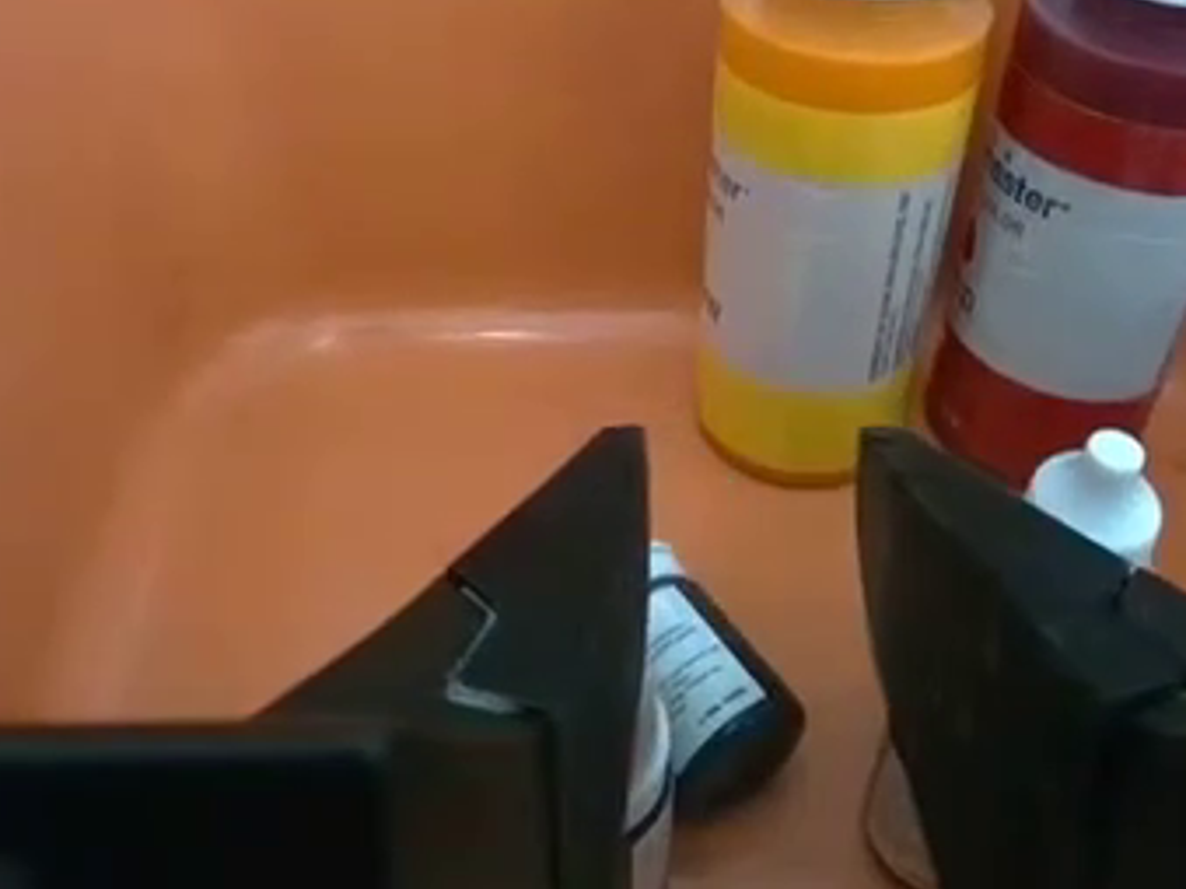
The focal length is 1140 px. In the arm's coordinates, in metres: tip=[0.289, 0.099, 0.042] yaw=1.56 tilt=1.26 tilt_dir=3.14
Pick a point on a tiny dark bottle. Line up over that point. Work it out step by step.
Tiny dark bottle: pixel (718, 680)
Where the gripper would land: (768, 700)
Offset right in the image ≈ -0.005 m
Offset up in the image ≈ 0.002 m
Image right, in the arm's axes = (cos(yaw), sin(yaw)) = (cos(1.56), sin(1.56)) = (0.011, 1.000)
Image up, in the arm's axes = (-sin(yaw), cos(yaw)) = (-1.000, 0.011)
Move = offset right * image right + offset up * image up = -0.005 * (0.011, 1.000) + 0.002 * (-1.000, 0.011) = (-0.002, -0.005) m
New position = tip + move = (0.289, 0.099) + (-0.002, -0.005) = (0.287, 0.094) m
Length of the move = sqrt((-0.002)^2 + (-0.005)^2) = 0.005 m
Lined up already (within 0.02 m)? 0.005 < 0.02, so yes
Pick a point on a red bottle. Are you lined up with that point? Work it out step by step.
Red bottle: pixel (1131, 162)
Where the gripper would land: (768, 700)
Offset right in the image ≈ 0.048 m
Offset up in the image ≈ 0.047 m
Image right, in the arm's axes = (cos(yaw), sin(yaw)) = (cos(1.56), sin(1.56)) = (0.011, 1.000)
Image up, in the arm's axes = (-sin(yaw), cos(yaw)) = (-1.000, 0.011)
Move = offset right * image right + offset up * image up = 0.048 * (0.011, 1.000) + 0.047 * (-1.000, 0.011) = (-0.046, 0.049) m
New position = tip + move = (0.289, 0.099) + (-0.046, 0.049) = (0.243, 0.148) m
Length of the move = sqrt((-0.046)^2 + 0.049^2) = 0.067 m
Lined up (within 0.02 m)? 0.067 >= 0.02, so no
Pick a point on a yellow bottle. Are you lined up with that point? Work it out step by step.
Yellow bottle: pixel (844, 162)
Where the gripper would land: (768, 700)
Offset right in the image ≈ 0.011 m
Offset up in the image ≈ 0.047 m
Image right, in the arm's axes = (cos(yaw), sin(yaw)) = (cos(1.56), sin(1.56)) = (0.011, 1.000)
Image up, in the arm's axes = (-sin(yaw), cos(yaw)) = (-1.000, 0.011)
Move = offset right * image right + offset up * image up = 0.011 * (0.011, 1.000) + 0.047 * (-1.000, 0.011) = (-0.047, 0.012) m
New position = tip + move = (0.289, 0.099) + (-0.047, 0.012) = (0.242, 0.111) m
Length of the move = sqrt((-0.047)^2 + 0.012^2) = 0.049 m
Lined up (within 0.02 m)? 0.049 >= 0.02, so no
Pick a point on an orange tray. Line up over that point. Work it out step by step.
Orange tray: pixel (253, 127)
Where the gripper would land: (768, 700)
Offset right in the image ≈ -0.077 m
Offset up in the image ≈ 0.086 m
Image right, in the arm's axes = (cos(yaw), sin(yaw)) = (cos(1.56), sin(1.56)) = (0.011, 1.000)
Image up, in the arm's axes = (-sin(yaw), cos(yaw)) = (-1.000, 0.011)
Move = offset right * image right + offset up * image up = -0.077 * (0.011, 1.000) + 0.086 * (-1.000, 0.011) = (-0.087, -0.076) m
New position = tip + move = (0.289, 0.099) + (-0.087, -0.076) = (0.202, 0.023) m
Length of the move = sqrt((-0.087)^2 + (-0.076)^2) = 0.116 m
Lined up already (within 0.02 m)? 0.116 >= 0.02, so no
